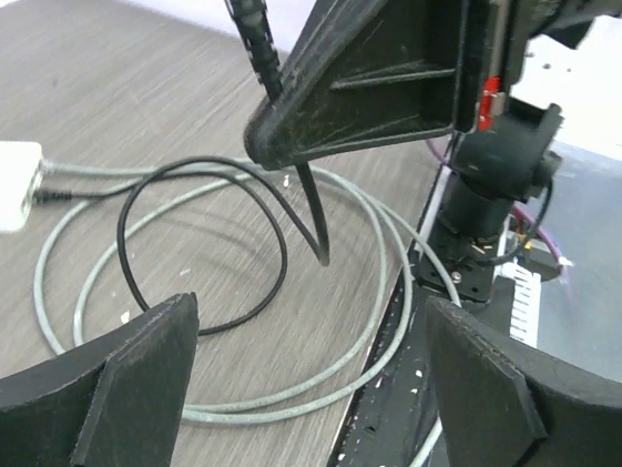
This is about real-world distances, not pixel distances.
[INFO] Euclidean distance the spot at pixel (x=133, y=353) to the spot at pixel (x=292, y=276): 34 cm
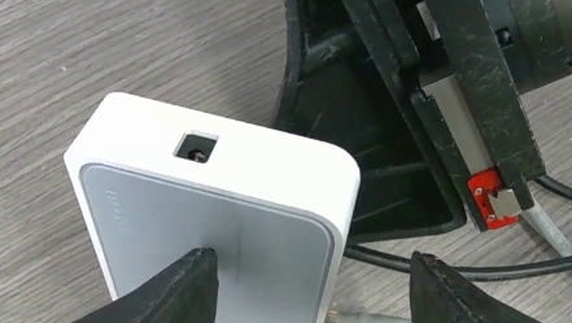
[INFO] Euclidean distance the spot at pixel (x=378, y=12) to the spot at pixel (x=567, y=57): 5 cm
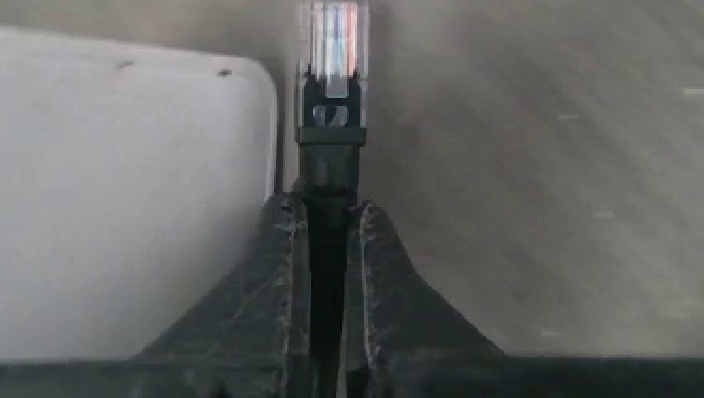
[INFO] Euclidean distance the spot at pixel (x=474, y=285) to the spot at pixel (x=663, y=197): 4 cm
